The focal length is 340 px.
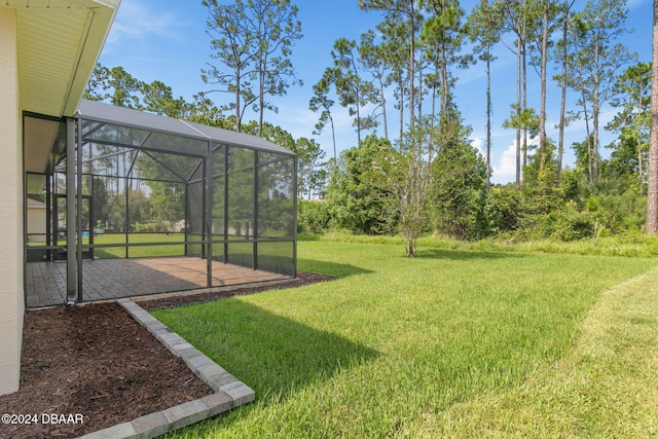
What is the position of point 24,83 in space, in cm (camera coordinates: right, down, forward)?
(-285, -127, 314)

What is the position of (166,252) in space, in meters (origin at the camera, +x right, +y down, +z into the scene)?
(-4.58, 0.93, 9.45)

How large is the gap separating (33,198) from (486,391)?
45.7 feet

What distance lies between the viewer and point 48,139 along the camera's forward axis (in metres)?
5.50

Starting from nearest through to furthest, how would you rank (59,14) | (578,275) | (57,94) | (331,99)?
(59,14)
(57,94)
(578,275)
(331,99)

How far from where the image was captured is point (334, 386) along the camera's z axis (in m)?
2.20

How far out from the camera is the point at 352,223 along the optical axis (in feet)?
54.7

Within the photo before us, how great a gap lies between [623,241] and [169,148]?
503 inches

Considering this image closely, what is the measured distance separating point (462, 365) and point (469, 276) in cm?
428

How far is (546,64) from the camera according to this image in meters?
18.2

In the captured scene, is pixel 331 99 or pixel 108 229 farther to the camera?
pixel 331 99

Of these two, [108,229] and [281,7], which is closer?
[108,229]

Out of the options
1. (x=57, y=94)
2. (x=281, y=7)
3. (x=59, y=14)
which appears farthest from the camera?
(x=281, y=7)

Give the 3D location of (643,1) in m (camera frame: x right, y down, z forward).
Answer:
(15.82, -10.98, 16.92)

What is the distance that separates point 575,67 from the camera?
75.3 ft

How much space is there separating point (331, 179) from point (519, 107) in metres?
11.1

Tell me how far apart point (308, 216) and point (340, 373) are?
1629 cm

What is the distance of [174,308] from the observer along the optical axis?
13.9ft

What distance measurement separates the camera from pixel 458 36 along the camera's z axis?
19.4 metres

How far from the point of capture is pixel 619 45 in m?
21.7

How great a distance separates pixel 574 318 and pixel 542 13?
19.1m

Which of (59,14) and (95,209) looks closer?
(59,14)

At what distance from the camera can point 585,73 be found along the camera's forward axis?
2333 cm
